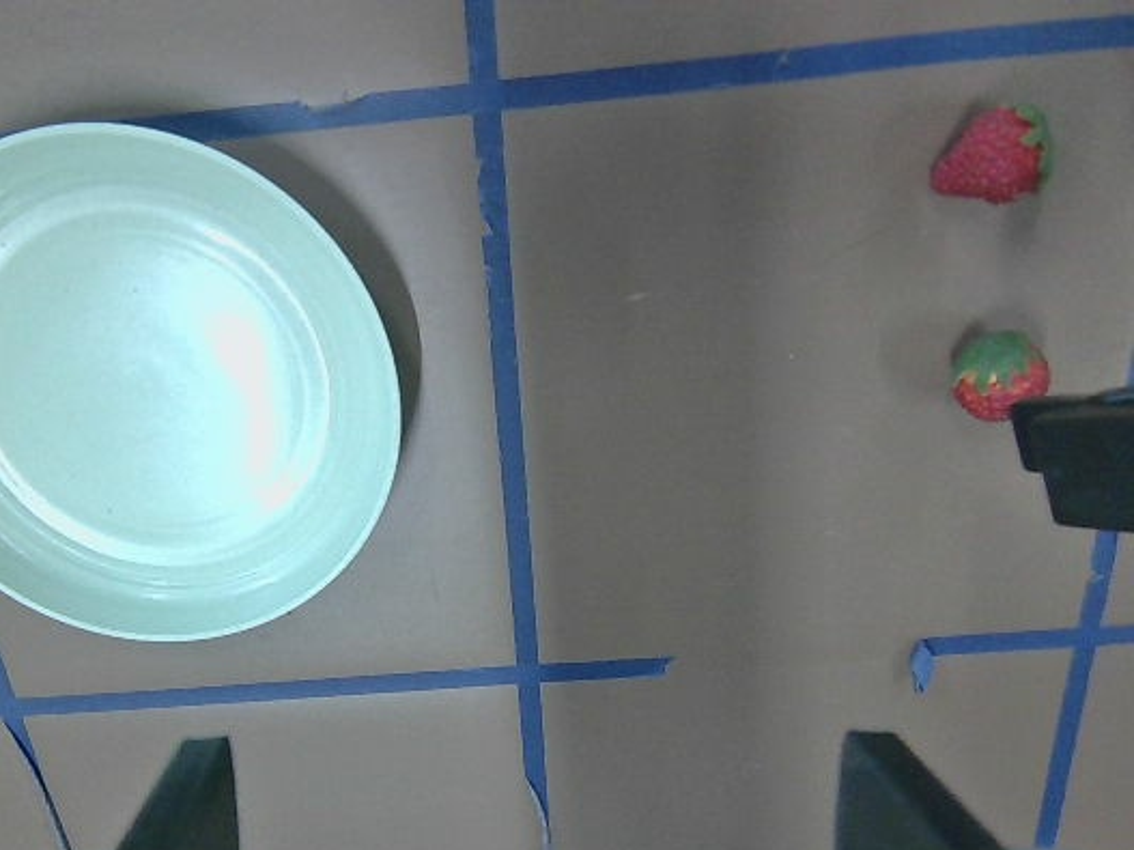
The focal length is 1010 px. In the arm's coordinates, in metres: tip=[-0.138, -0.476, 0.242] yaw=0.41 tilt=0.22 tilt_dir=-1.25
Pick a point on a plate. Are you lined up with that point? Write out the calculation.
Plate: at (82, 323)
Going straight down, the gripper lands at: (516, 355)
Error right in the picture ≈ -0.160 m
Error up in the picture ≈ 0.016 m
Picture right, in the arm's axes = (cos(yaw), sin(yaw)) = (cos(0.41), sin(0.41)) = (0.917, 0.399)
Picture up, in the arm's axes = (-sin(yaw), cos(yaw)) = (-0.399, 0.917)
Move = error right * picture right + error up * picture up = -0.160 * (0.917, 0.399) + 0.016 * (-0.399, 0.917) = (-0.153, -0.049) m
Goal = tip + move = (-0.138, -0.476) + (-0.153, -0.049) = (-0.291, -0.525) m
Distance to move = sqrt((-0.153)^2 + (-0.049)^2) = 0.161 m
Lined up (within 0.02 m)? 0.161 >= 0.02, so no
